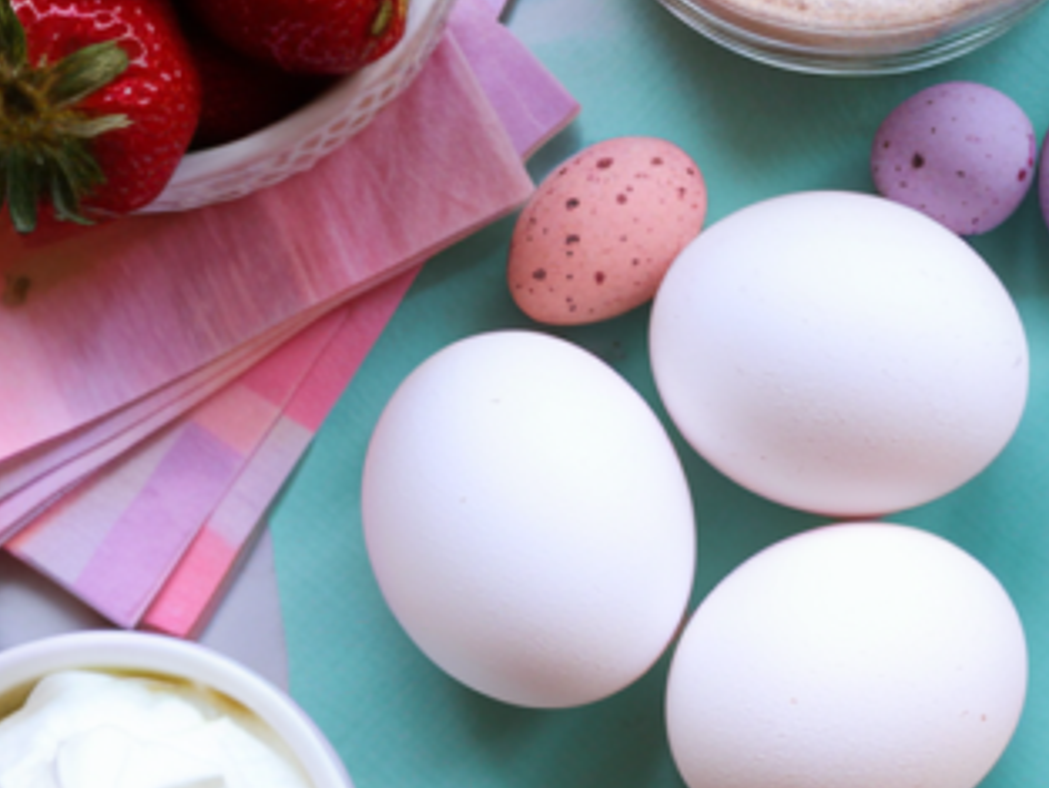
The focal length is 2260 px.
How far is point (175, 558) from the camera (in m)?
0.369
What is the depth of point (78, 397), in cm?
36.5
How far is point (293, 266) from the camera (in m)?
0.369
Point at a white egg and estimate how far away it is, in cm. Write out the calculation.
Position in the image: (839, 353)
Endpoints: (658, 310), (1027, 400)
Apparent size = sqrt((1027 - 658)^2 + (400 - 310)^2) = 380 px
Physical size ≈ 5.7 cm
Depth = focal length * physical size / apparent size = 2260 * 5.7 / 380 = 33.9 cm
